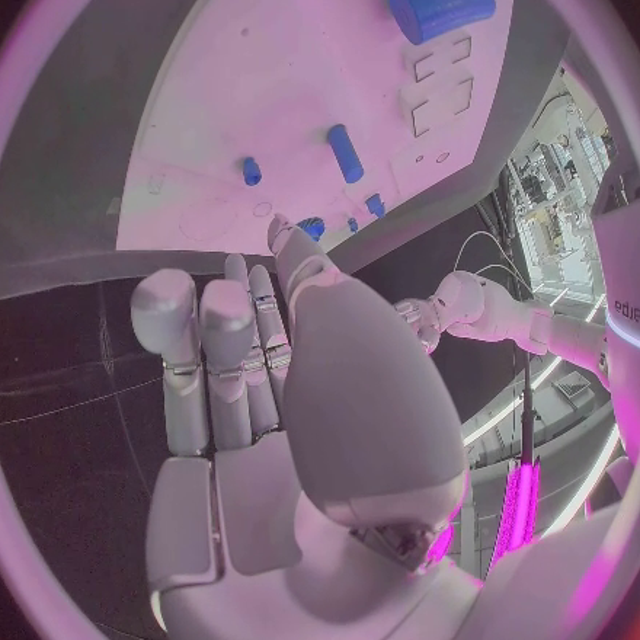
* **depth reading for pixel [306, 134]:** 136 millimeters
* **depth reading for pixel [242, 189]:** 165 millimeters
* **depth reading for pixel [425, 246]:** 692 millimeters
